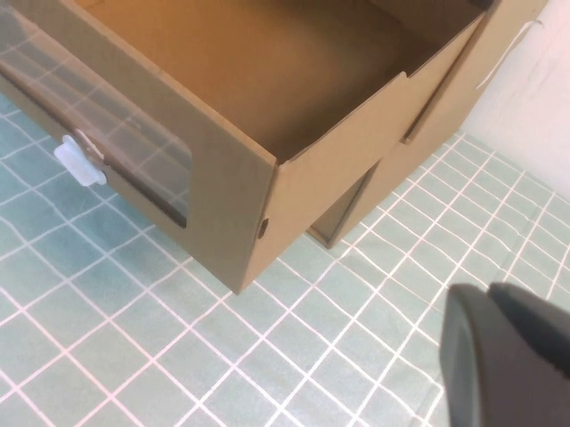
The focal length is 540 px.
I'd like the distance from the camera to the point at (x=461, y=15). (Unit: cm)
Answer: 48.5 centimetres or so.
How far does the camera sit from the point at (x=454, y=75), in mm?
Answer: Looks like 382 millimetres.
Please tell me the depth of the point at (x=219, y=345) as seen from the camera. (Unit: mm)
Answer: I'd estimate 429 millimetres.
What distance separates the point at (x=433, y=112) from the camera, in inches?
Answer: Roughly 16.2 inches.
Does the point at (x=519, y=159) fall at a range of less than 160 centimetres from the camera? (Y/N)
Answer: Y.
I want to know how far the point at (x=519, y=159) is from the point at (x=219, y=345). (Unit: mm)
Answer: Approximately 523 millimetres.
